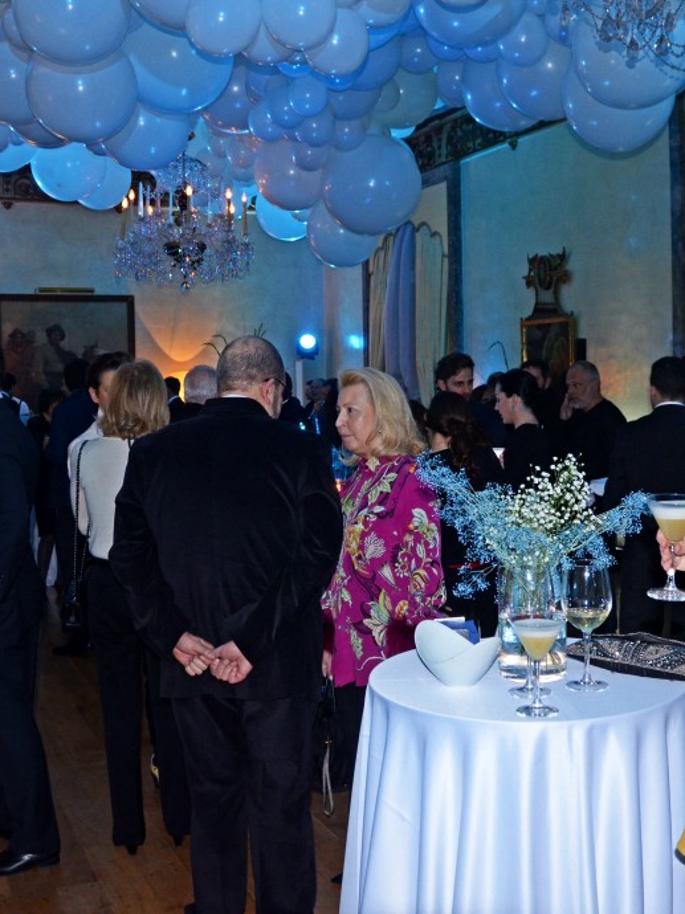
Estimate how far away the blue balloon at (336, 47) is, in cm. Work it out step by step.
Edge pixels: (359, 15), (318, 73)
Actual span ≈ 26.6 cm
Apparent span = √((359 - 318)² + (73 - 15)²) = 71 px
Focal length ≈ 1080 px
Distance from the camera = focal length · actual span / apparent span = 1080 · 26.6 / 71 = 404.6 cm
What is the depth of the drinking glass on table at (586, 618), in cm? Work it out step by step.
Edge pixels: (588, 561), (588, 691)
Actual span ≈ 29.1 cm
Apparent span = 691 - 561 = 130 px
Distance from the camera = focal length · actual span / apparent span = 1080 · 29.1 / 130 = 241.8 cm
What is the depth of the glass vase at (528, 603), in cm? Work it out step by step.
Edge pixels: (522, 569), (521, 682)
Actual span ≈ 24.9 cm
Apparent span = √((522 - 521)² + (682 - 569)²) = 113 px
Distance from the camera = focal length · actual span / apparent span = 1080 · 24.9 / 113 = 238.0 cm
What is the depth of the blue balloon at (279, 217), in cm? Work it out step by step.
Edge pixels: (254, 209), (306, 234)
Actual span ≈ 37.5 cm
Apparent span = √((306 - 254)² + (234 - 209)²) = 58 px
Distance from the camera = focal length · actual span / apparent span = 1080 · 37.5 / 58 = 698.3 cm
